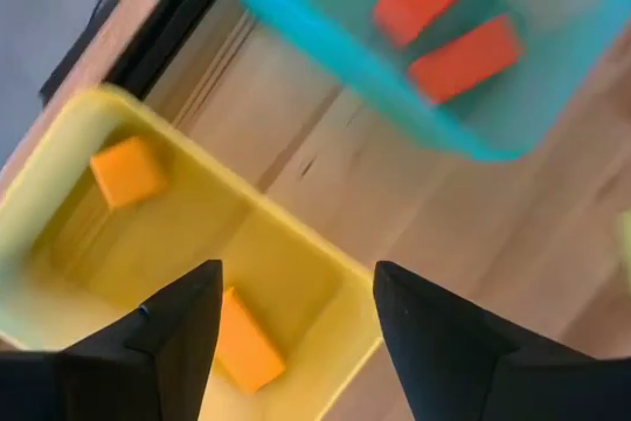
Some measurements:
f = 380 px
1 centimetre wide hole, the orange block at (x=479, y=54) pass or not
no
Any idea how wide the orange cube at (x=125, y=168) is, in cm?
Around 3.3 centimetres across.
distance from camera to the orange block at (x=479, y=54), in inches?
That's 8.8 inches.
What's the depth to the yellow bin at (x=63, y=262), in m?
Looks like 0.239 metres.
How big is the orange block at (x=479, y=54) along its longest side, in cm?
About 6.5 centimetres, I think.
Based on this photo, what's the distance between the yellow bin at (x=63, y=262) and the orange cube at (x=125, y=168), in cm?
Somewhere around 8.2 centimetres.
